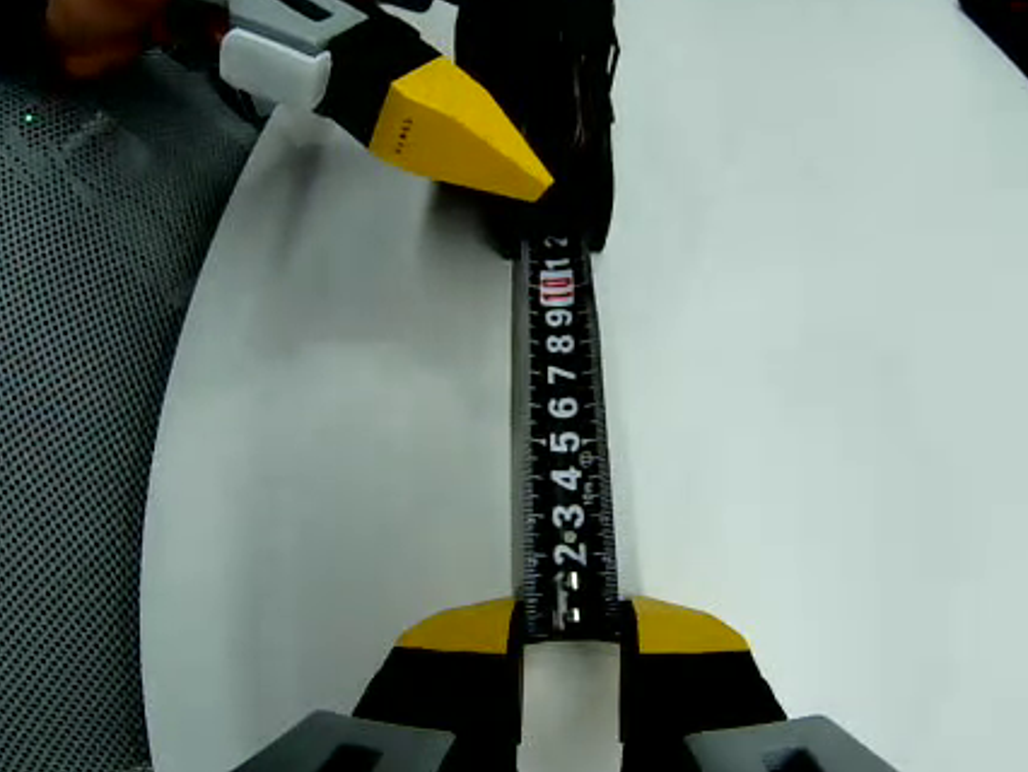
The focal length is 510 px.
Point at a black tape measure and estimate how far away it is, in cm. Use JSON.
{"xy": [570, 589], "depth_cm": 10.8}
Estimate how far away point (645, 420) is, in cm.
14.6
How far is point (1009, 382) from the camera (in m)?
0.140
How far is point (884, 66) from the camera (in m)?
0.220
